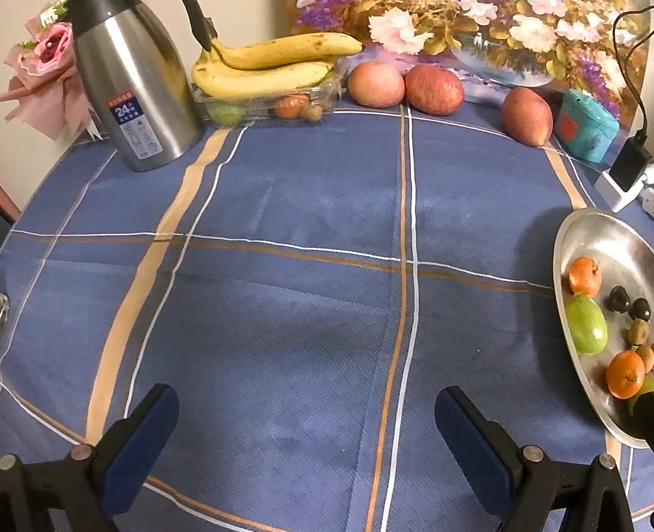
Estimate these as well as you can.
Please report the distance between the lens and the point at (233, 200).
29.0 cm.
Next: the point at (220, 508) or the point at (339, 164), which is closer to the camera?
The point at (220, 508).
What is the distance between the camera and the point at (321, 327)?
21.6 cm.
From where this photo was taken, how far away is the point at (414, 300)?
22.4 cm.
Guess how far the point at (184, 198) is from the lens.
30.0 cm.
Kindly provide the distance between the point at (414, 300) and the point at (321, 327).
7.2 cm.
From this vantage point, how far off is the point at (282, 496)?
15.3 cm.
